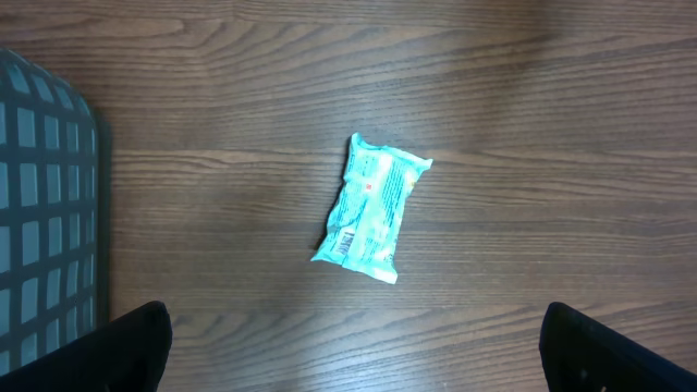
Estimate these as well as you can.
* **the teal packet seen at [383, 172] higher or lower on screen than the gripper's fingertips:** higher
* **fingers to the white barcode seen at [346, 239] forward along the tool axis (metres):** 0.208
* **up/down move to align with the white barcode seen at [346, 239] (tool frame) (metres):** down by 0.108
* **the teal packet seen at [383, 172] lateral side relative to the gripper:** right
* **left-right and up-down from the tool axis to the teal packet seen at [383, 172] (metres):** right by 0.032, down by 0.051
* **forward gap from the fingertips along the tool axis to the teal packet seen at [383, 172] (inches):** 9.1
